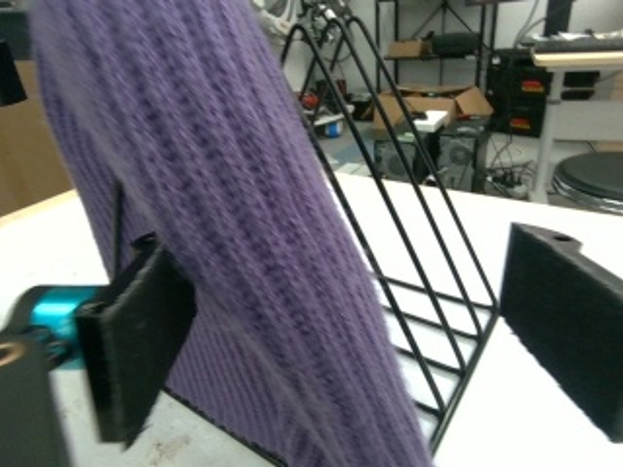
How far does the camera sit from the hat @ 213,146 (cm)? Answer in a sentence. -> I'd estimate 9 cm.
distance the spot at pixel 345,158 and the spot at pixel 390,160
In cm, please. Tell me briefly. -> approx 96 cm
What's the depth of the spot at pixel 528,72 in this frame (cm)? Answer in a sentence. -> The depth is 245 cm.
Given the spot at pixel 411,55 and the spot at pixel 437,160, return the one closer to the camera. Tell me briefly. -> Should be the spot at pixel 437,160.
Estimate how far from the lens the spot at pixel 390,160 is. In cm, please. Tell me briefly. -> About 161 cm.
